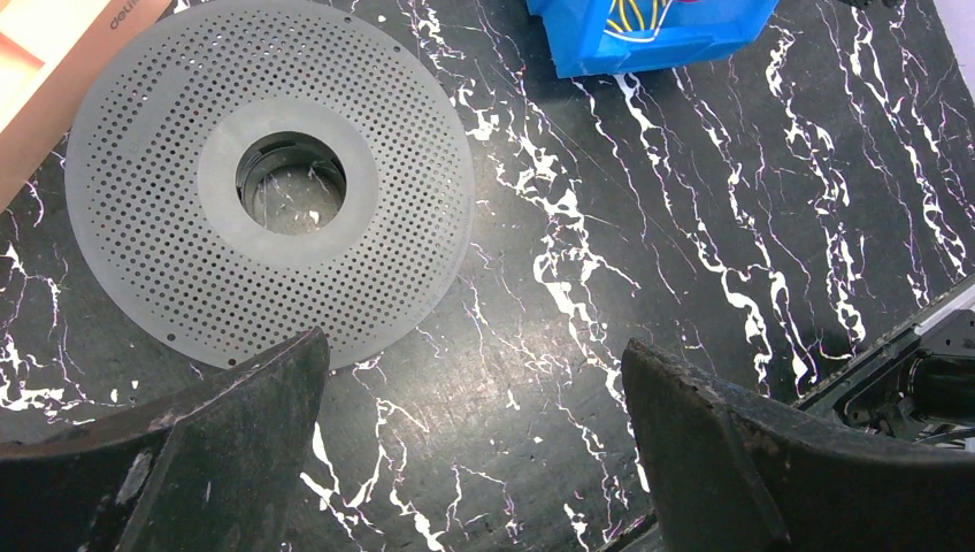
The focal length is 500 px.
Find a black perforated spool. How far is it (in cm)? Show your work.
Position in the image: (150, 139)
Edge pixels: (66, 184), (473, 184)
Size in pixels = 473 − 66 = 407 px
True size ≈ 19.7 cm
Depth = focal length × true size / size in pixels = 500 × 19.7 / 407 = 24.2 cm
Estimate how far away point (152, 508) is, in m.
0.070
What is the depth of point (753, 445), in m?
0.078
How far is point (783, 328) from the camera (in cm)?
43.0
